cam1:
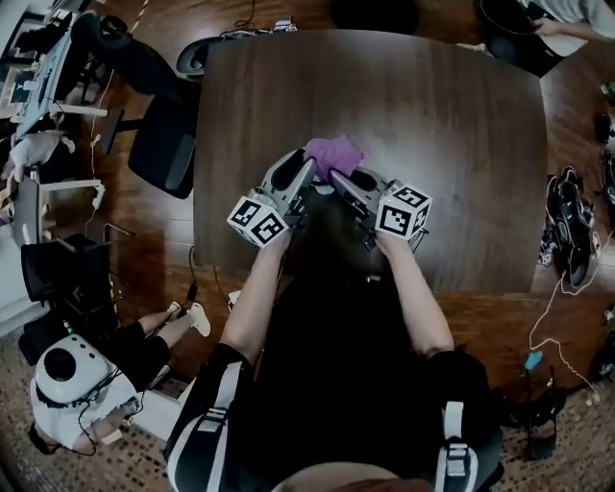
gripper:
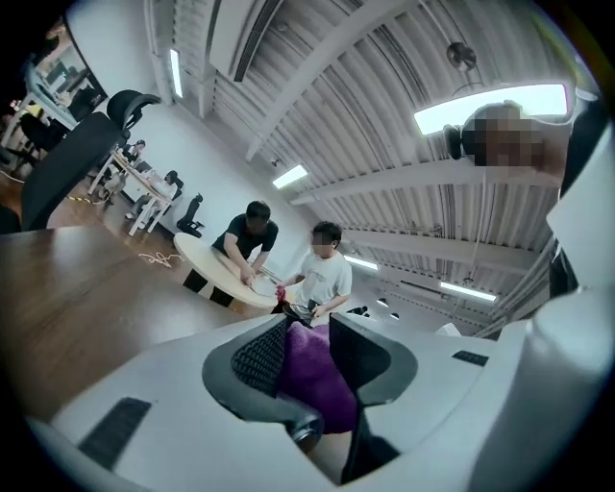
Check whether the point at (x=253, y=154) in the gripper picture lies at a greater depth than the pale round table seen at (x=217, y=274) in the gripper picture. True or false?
true
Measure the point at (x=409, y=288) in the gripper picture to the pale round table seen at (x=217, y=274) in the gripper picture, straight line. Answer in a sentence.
I get 5.05 m.
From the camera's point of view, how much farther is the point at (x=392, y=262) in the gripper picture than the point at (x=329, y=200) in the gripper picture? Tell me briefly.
0.73 m.
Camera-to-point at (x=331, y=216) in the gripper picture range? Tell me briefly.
Around 3.92 m.
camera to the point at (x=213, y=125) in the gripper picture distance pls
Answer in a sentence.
The camera is 2.50 m from the point at (x=213, y=125) in the gripper picture.
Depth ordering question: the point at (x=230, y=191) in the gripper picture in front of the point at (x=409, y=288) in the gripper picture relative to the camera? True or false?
true
